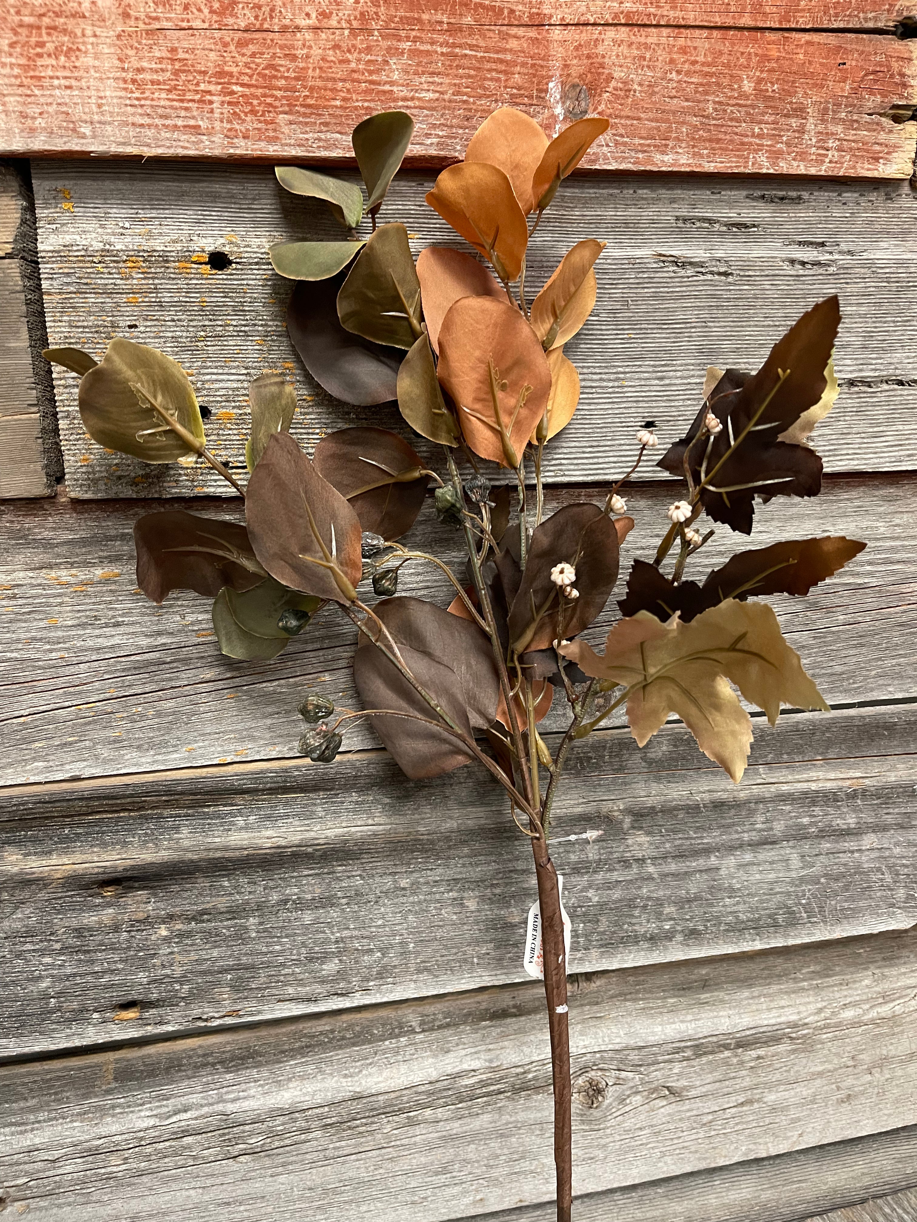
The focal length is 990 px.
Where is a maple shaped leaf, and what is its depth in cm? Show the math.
Location: (703, 675)
Edges: (561, 650), (821, 694)
Apparent size = sqrt((821 - 561)^2 + (694 - 650)^2) = 264 px
Real size: about 13.1 cm
Distance = focal length * real size / apparent size = 990 * 13.1 / 264 = 49.1 cm
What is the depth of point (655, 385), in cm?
63.9
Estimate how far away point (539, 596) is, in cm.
54.6
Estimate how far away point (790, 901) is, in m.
0.728
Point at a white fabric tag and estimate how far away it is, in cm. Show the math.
Location: (536, 937)
Edges: (533, 976), (560, 874)
Apparent size = sqrt((560 - 533)^2 + (976 - 874)^2) = 106 px
Real size: about 6.6 cm
Distance = focal length * real size / apparent size = 990 * 6.6 / 106 = 61.6 cm
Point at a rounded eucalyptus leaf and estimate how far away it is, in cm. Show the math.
Location: (339, 348)
Edges: (292, 291), (385, 402)
Apparent size = sqrt((385 - 292)^2 + (402 - 291)^2) = 145 px
Real size: about 8.3 cm
Distance = focal length * real size / apparent size = 990 * 8.3 / 145 = 56.7 cm
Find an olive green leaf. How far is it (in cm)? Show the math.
Location: (133, 401)
Edges: (93, 365), (193, 452)
Apparent size = sqrt((193 - 93)^2 + (452 - 365)^2) = 133 px
Real size: about 6.7 cm
Distance = focal length * real size / apparent size = 990 * 6.7 / 133 = 49.9 cm
